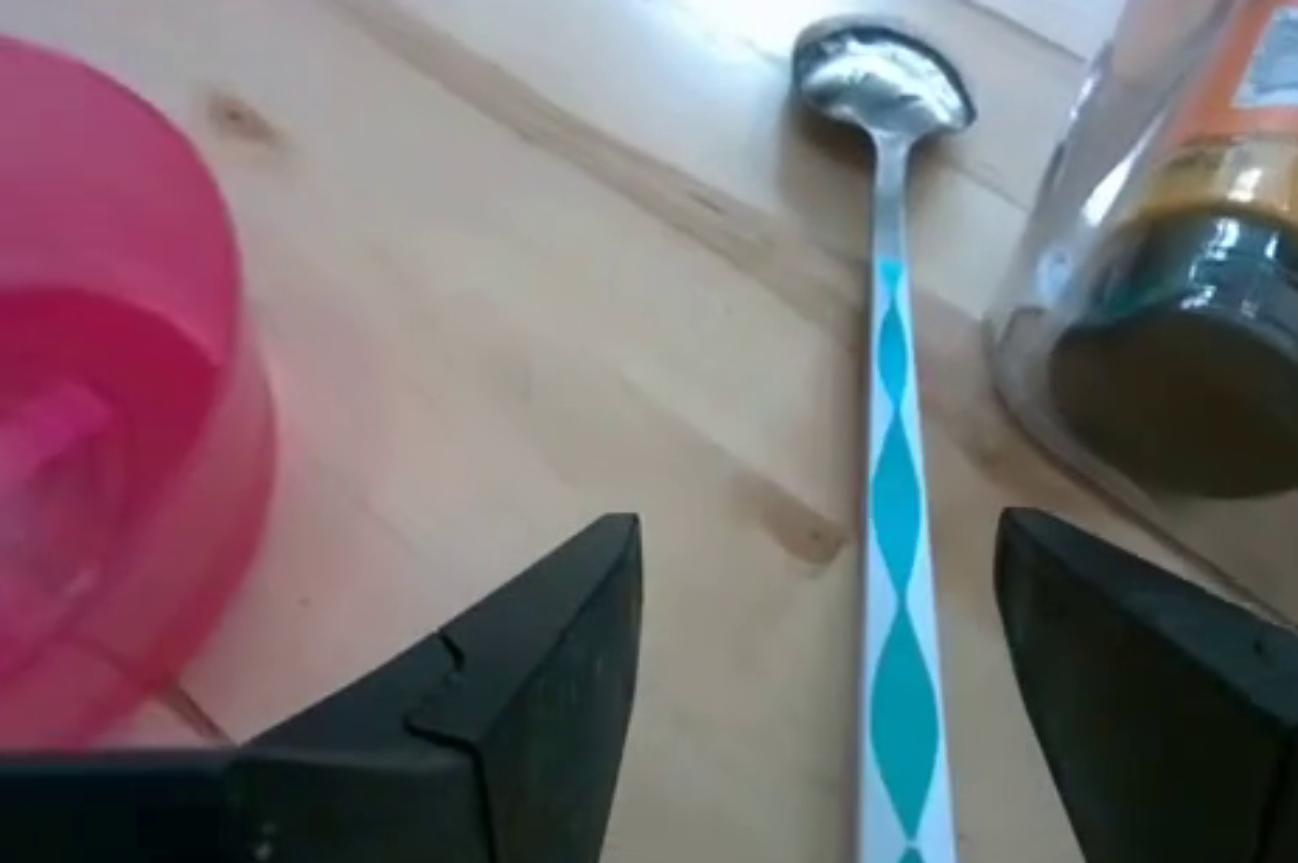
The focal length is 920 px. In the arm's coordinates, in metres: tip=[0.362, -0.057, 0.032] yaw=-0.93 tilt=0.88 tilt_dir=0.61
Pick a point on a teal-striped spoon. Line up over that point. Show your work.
Teal-striped spoon: pixel (873, 77)
Going straight down, the gripper lands at: (805, 659)
Error right in the image ≈ 0.018 m
Error up in the image ≈ 0.128 m
Image right, in the arm's axes = (cos(yaw), sin(yaw)) = (cos(-0.93), sin(-0.93)) = (0.598, -0.802)
Image up, in the arm's axes = (-sin(yaw), cos(yaw)) = (0.802, 0.598)
Move = error right * image right + error up * image up = 0.018 * (0.598, -0.802) + 0.128 * (0.802, 0.598) = (0.113, 0.062) m
Target = tip + move = (0.362, -0.057) + (0.113, 0.062) = (0.475, 0.005) m
Length of the move = sqrt(0.113^2 + 0.062^2) = 0.129 m
Lined up before the move (within 0.02 m)? 0.129 >= 0.02, so no
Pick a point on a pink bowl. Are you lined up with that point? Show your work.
Pink bowl: pixel (68, 452)
Going straight down, the gripper lands at: (805, 659)
Error right in the image ≈ -0.124 m
Error up in the image ≈ 0.030 m
Image right, in the arm's axes = (cos(yaw), sin(yaw)) = (cos(-0.93), sin(-0.93)) = (0.598, -0.802)
Image up, in the arm's axes = (-sin(yaw), cos(yaw)) = (0.802, 0.598)
Move = error right * image right + error up * image up = -0.124 * (0.598, -0.802) + 0.030 * (0.802, 0.598) = (-0.050, 0.117) m
Target = tip + move = (0.362, -0.057) + (-0.050, 0.117) = (0.312, 0.060) m
Length of the move = sqrt((-0.050)^2 + 0.117^2) = 0.127 m
Lined up (within 0.02 m)? 0.127 >= 0.02, so no
